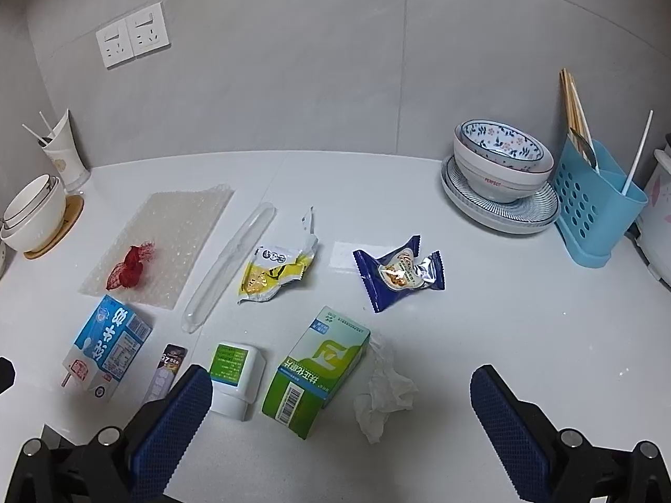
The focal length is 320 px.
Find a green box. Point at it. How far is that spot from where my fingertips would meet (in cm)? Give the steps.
Where the fingertips would meet: at (345, 370), depth ~ 12.9 cm
Green box: at (318, 371), depth ~ 25.4 cm
Forward = object depth - fingertip depth = 25.4 - 12.9 = 12.5 cm
Right of the fingertips ~ -2.1 cm
Down from the fingertips ~ 3.6 cm
Distance = sqrt(forward**2 + right**2 + down**2) = sqrt(12.5**2 + (-2.1)**2 + 3.6**2) = 13.2 cm
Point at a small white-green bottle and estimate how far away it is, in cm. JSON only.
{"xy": [234, 376], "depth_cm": 25.7}
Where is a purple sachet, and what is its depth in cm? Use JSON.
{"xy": [169, 366], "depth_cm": 29.9}
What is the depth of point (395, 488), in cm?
23.4
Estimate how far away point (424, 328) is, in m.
0.327
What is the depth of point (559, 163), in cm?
38.8
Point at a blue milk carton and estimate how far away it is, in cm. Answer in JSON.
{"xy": [109, 350], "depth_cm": 27.0}
